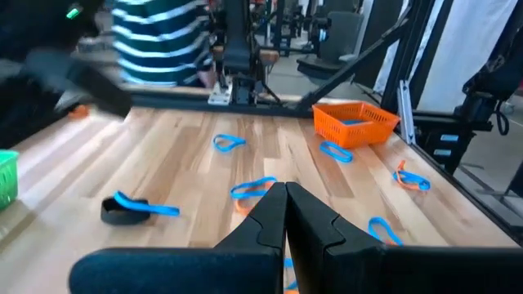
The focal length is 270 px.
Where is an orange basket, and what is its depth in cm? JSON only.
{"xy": [369, 131], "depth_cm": 51.8}
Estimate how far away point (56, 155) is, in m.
0.415
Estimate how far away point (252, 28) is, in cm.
53.2
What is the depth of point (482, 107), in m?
0.660
